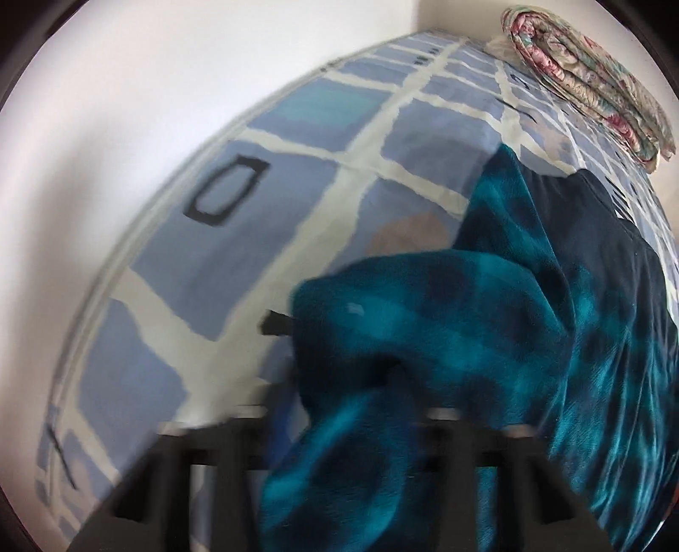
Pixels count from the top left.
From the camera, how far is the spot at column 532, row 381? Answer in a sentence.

Measured from the camera, the spot at column 532, row 381 is 0.110 m away.

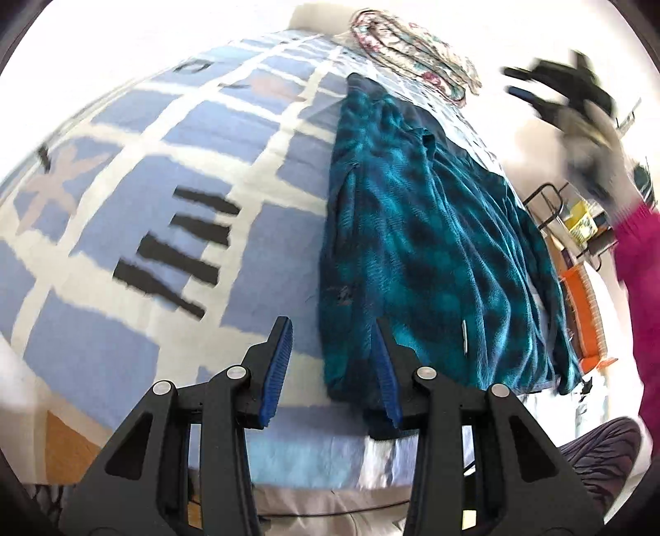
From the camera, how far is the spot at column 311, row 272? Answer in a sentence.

Measured from the camera, the spot at column 311, row 272 is 0.210 m away.

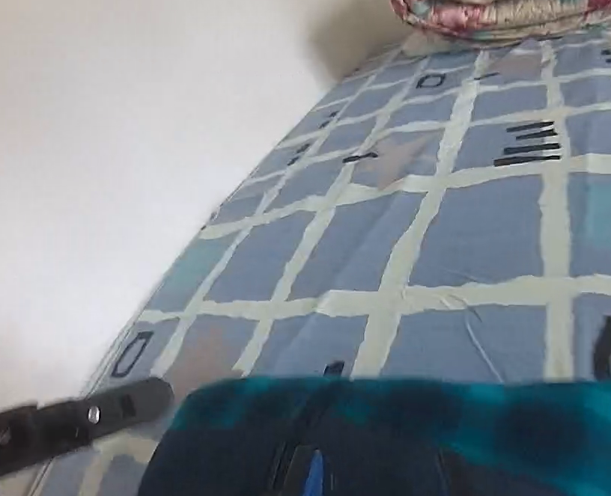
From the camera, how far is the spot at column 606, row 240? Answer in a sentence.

Measured from the camera, the spot at column 606, row 240 is 0.330 m away.

